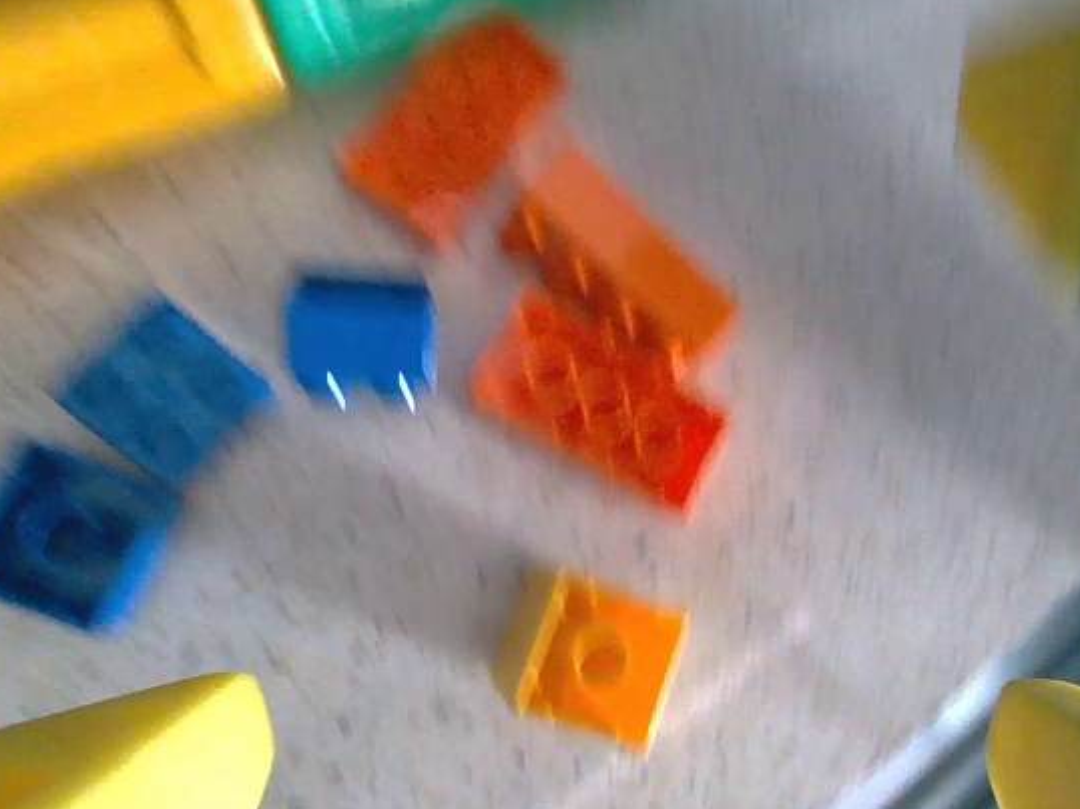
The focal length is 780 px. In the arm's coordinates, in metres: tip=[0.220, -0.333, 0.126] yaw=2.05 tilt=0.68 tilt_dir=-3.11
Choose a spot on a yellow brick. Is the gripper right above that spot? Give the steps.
Yellow brick: at (597, 657)
Spot straight below the gripper: (478, 617)
Gap right in the image ≈ 0.020 m
Gap up in the image ≈ -0.005 m
Image right, in the arm's axes = (cos(yaw), sin(yaw)) = (cos(2.05), sin(2.05)) = (-0.461, 0.887)
Image up, in the arm's axes = (-sin(yaw), cos(yaw)) = (-0.887, -0.461)
Move = gap right * image right + gap up * image up = 0.020 * (-0.461, 0.887) + (-0.005) * (-0.887, -0.461) = (-0.005, 0.020) m
New position = tip + move = (0.220, -0.333) + (-0.005, 0.020) = (0.215, -0.313) m
Distance to move = sqrt((-0.005)^2 + 0.020^2) = 0.021 m
Lined up (within 0.02 m)? 0.021 >= 0.02, so no
